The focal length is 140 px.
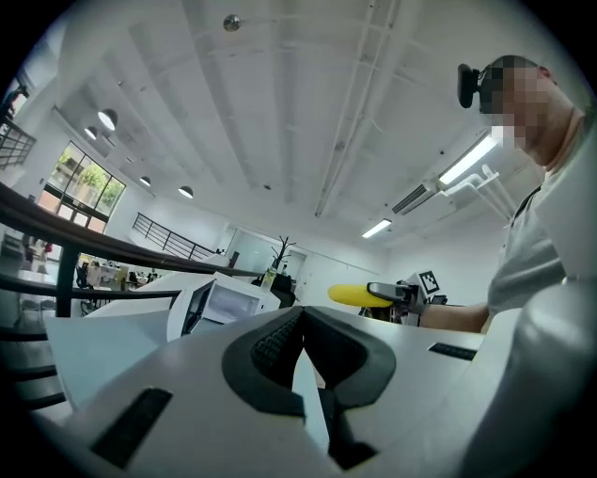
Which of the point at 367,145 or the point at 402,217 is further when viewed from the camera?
the point at 402,217

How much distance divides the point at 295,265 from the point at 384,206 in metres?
3.284

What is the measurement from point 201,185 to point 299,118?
490.1 cm

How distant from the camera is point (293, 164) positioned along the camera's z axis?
3.085 metres

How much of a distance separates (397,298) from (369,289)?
0.060 metres

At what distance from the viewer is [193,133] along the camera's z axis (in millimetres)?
2748

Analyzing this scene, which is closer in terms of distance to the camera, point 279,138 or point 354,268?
point 279,138

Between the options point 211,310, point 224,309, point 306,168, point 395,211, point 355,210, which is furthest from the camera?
point 355,210

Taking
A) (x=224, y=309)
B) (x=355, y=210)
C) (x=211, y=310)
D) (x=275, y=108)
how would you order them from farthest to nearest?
1. (x=355, y=210)
2. (x=275, y=108)
3. (x=224, y=309)
4. (x=211, y=310)

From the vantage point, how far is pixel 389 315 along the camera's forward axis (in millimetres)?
253

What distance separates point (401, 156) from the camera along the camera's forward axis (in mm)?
1814

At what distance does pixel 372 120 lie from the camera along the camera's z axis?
1461 mm

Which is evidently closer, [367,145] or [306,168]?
[367,145]

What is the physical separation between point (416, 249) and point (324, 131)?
144.77 inches

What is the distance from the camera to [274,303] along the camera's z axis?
2.613ft

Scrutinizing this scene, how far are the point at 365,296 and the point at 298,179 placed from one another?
145.84 inches

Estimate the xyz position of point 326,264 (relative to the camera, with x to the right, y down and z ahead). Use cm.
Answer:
(91.2, 84.0, 449.5)

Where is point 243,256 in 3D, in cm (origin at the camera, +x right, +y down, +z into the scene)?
(-216.0, 68.9, 540.3)

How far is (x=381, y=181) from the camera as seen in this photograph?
248.2 centimetres

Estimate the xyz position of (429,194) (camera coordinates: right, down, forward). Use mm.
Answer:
(1879, -650, 1559)

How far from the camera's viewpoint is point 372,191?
2.837 metres

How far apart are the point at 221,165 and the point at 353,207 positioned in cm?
421.2

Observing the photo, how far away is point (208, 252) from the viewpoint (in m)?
4.450
